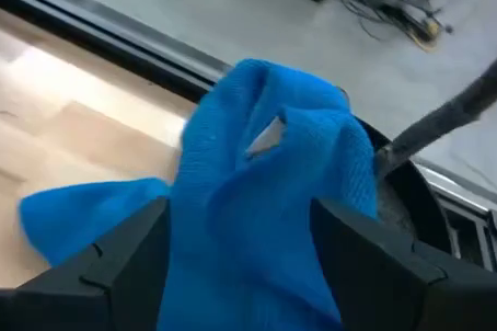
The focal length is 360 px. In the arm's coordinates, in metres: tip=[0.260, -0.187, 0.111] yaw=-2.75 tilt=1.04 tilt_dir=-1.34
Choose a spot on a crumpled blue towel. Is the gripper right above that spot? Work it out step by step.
Crumpled blue towel: at (267, 162)
Where the gripper would land: (223, 247)
Offset right in the image: about 0.006 m
Offset up in the image: about 0.018 m
Image right, in the arm's axes = (cos(yaw), sin(yaw)) = (cos(-2.75), sin(-2.75)) = (-0.924, -0.382)
Image up, in the arm's axes = (-sin(yaw), cos(yaw)) = (0.382, -0.924)
Move = offset right * image right + offset up * image up = 0.006 * (-0.924, -0.382) + 0.018 * (0.382, -0.924) = (0.001, -0.019) m
Target = tip + move = (0.260, -0.187) + (0.001, -0.019) = (0.261, -0.206) m
Length of the move = sqrt(0.001^2 + (-0.019)^2) = 0.019 m
Lined up (within 0.02 m)? 0.019 < 0.02, so yes
